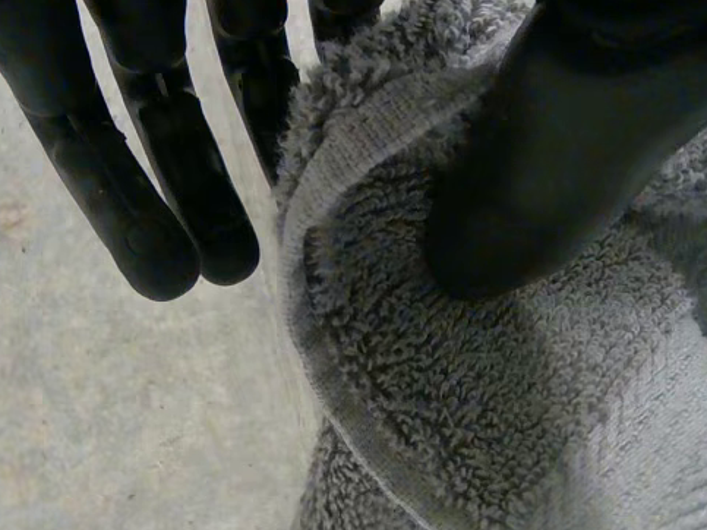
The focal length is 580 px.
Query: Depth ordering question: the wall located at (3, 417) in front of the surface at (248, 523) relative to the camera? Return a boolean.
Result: true
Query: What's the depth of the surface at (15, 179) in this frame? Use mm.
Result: approximately 555 millimeters
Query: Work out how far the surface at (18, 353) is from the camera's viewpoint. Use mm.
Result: approximately 544 millimeters
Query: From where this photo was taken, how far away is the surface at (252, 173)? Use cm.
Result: approximately 65.4 centimeters
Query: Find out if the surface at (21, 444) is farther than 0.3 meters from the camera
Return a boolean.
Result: true
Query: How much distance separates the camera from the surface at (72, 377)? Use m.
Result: approximately 0.563 meters
